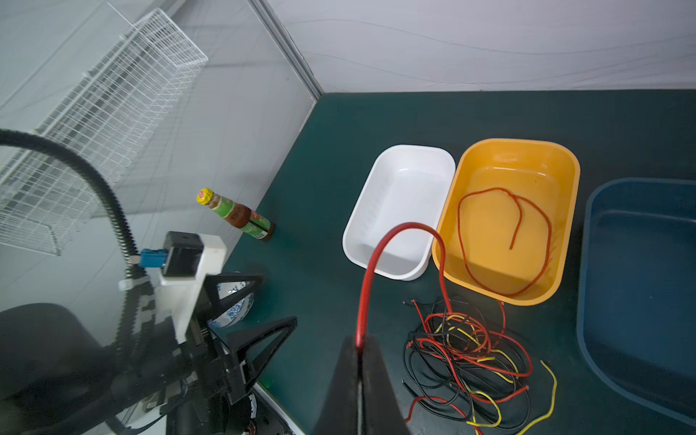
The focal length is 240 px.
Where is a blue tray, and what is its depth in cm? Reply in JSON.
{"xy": [636, 305], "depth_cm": 30.8}
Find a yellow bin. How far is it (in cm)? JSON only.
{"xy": [535, 168], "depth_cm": 42.2}
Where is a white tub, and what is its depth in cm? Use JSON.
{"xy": [409, 178], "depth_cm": 53.5}
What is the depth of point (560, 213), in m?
0.366
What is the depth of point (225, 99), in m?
0.626
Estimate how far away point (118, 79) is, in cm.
45.1
